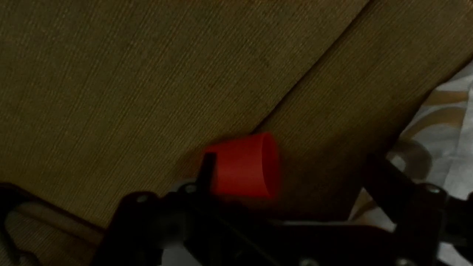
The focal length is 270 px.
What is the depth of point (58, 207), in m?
0.391
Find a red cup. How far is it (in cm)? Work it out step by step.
Pixel: (247, 174)
Endpoints: (239, 138), (248, 195)
Apparent size = sqrt((248 - 239)^2 + (195 - 138)^2) = 58 px
Real size ≈ 6.6 cm
Depth = focal length * real size / apparent size = 270 * 6.6 / 58 = 30.7 cm
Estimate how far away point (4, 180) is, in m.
0.376
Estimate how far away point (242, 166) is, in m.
0.297
